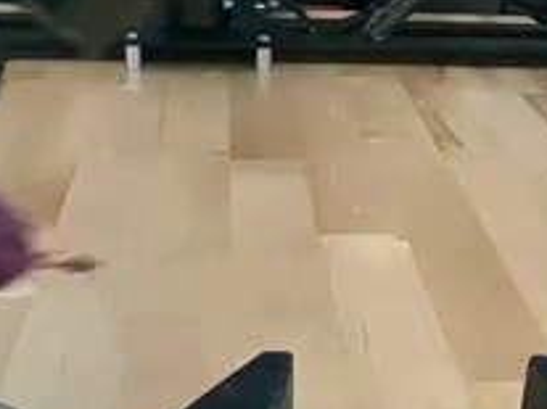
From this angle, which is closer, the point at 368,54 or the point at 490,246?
the point at 490,246

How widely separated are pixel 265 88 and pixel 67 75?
0.567ft

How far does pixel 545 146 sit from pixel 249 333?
0.341 m

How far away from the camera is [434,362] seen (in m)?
0.392

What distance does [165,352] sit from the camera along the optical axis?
1.298ft

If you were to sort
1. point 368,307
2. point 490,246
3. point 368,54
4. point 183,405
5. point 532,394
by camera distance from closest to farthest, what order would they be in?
point 532,394 < point 183,405 < point 368,307 < point 490,246 < point 368,54

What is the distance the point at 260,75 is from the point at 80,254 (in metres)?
0.352

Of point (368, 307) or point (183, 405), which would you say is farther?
point (368, 307)

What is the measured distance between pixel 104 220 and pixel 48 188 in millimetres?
61

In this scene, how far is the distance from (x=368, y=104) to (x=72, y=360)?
0.403 meters

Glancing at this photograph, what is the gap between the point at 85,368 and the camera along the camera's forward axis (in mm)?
384

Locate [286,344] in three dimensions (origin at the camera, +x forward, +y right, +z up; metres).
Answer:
(0.404, 0.007, -0.067)

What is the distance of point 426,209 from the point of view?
54.1cm

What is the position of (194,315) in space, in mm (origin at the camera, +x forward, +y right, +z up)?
(424, -38, -55)

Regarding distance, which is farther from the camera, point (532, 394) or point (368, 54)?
point (368, 54)

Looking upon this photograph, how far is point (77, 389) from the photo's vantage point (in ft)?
1.215

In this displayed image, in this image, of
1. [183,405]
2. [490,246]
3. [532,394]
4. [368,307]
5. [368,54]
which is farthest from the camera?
[368,54]

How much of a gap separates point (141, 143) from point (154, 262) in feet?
0.568

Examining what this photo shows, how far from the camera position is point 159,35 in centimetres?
80.2

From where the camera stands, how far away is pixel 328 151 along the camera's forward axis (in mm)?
625

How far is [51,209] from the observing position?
528mm

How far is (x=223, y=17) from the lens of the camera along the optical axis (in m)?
0.815

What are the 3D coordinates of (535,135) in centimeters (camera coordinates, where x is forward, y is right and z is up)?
(67.0, 20.9, 5.5)
